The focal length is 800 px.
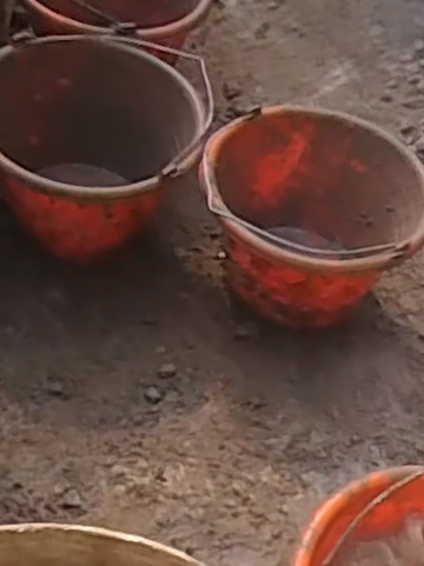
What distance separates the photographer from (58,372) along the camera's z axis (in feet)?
2.774

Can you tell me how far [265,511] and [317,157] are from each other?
0.419 metres

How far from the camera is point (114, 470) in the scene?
2.551 feet

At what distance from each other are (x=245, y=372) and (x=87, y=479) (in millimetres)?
204

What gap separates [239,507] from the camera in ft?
2.496

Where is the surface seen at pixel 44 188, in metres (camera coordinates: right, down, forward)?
(-0.160, -0.090, 0.792)

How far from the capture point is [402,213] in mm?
894

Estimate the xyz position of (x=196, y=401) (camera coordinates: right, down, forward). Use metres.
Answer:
(-0.016, 0.124, 0.834)

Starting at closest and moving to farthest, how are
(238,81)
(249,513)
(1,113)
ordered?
(249,513) < (1,113) < (238,81)

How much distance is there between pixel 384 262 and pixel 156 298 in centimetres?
27.8

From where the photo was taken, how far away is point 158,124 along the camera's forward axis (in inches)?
40.01

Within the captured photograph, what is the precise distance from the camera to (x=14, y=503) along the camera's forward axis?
754 mm

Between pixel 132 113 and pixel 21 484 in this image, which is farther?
pixel 132 113

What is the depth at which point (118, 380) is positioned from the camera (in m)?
0.844

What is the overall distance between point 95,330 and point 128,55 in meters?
0.323

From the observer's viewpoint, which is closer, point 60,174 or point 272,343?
point 272,343

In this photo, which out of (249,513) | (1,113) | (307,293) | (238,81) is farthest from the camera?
(238,81)

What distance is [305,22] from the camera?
4.312ft

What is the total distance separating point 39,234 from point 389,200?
39.9 centimetres

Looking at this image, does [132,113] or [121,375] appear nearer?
[121,375]

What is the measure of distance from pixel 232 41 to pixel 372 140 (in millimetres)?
420

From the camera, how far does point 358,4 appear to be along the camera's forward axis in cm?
136.3

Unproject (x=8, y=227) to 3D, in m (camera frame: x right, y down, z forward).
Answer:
(-0.235, -0.063, 0.957)
